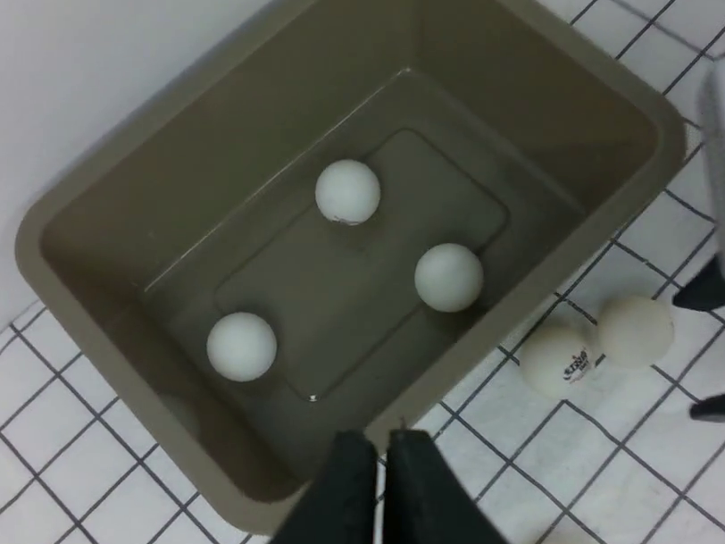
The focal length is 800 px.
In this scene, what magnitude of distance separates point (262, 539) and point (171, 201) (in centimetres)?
20.0

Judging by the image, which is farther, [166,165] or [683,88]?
[683,88]

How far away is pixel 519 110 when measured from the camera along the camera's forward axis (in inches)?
19.36

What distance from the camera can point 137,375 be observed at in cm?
39.2

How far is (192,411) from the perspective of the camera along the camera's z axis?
1.356 ft

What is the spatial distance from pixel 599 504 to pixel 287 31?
1.021 ft

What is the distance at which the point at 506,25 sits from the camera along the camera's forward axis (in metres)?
0.457

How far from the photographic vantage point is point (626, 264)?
0.479 metres

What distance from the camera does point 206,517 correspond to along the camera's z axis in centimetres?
45.2

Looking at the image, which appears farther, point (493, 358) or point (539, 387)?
point (493, 358)

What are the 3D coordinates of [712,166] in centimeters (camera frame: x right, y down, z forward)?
(12.1, -3.6, 28.2)

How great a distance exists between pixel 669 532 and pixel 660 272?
0.148 meters

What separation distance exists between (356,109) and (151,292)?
17.9 cm

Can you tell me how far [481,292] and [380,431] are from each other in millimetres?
140

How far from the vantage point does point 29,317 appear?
1.672ft

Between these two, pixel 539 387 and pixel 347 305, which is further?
pixel 347 305

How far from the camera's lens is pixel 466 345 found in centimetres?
37.9

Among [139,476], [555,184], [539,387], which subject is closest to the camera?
[539,387]

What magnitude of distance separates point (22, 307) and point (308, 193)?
0.194m

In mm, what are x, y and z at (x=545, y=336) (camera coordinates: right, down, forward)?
(99, 35, 438)

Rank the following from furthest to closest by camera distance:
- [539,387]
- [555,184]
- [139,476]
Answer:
[555,184]
[139,476]
[539,387]

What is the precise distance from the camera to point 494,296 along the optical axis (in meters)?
0.478

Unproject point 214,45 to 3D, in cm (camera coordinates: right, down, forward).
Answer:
(-8.7, -13.4, 48.0)
